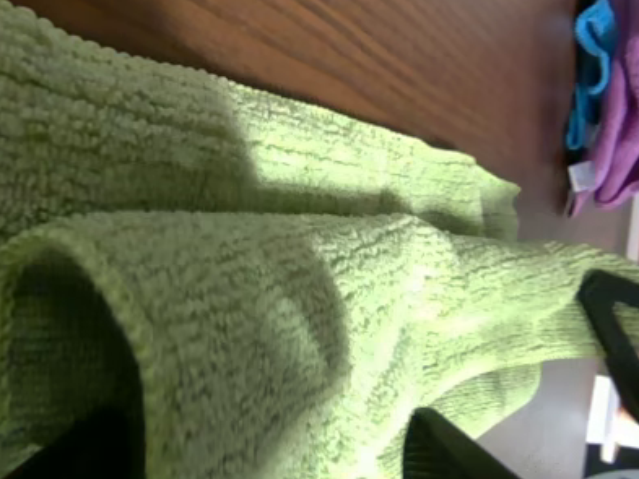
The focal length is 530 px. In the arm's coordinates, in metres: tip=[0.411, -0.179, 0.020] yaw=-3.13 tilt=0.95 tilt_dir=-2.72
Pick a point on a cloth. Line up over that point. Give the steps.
Cloth: pixel (200, 258)
Spot straight below the gripper: (255, 433)
Error right in the image ≈ -0.012 m
Error up in the image ≈ 0.033 m
Image right, in the arm's axes = (cos(yaw), sin(yaw)) = (cos(-3.13), sin(-3.13)) = (-1.000, -0.012)
Image up, in the arm's axes = (-sin(yaw), cos(yaw)) = (0.012, -1.000)
Move = error right · image right + error up · image up = -0.012 · (-1.000, -0.012) + 0.033 · (0.012, -1.000) = (0.012, -0.033) m
Target = tip + move = (0.411, -0.179) + (0.012, -0.033) = (0.423, -0.212) m
Length of the move = √(0.012² + (-0.033)²) = 0.035 m
Lined up before moving (within 0.02 m)? 0.035 ≥ 0.02, so no
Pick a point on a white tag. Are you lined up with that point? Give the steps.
White tag: pixel (579, 171)
Spot straight below the gripper: (255, 433)
Error right in the image ≈ 0.418 m
Error up in the image ≈ 0.056 m
Image right, in the arm's axes = (cos(yaw), sin(yaw)) = (cos(-3.13), sin(-3.13)) = (-1.000, -0.012)
Image up, in the arm's axes = (-sin(yaw), cos(yaw)) = (0.012, -1.000)
Move = error right · image right + error up · image up = 0.418 · (-1.000, -0.012) + 0.056 · (0.012, -1.000) = (-0.417, -0.061) m
Target = tip + move = (0.411, -0.179) + (-0.417, -0.061) = (-0.006, -0.240) m
Length of the move = √((-0.417)² + (-0.061)²) = 0.421 m
Lined up (within 0.02 m)? 0.421 ≥ 0.02, so no
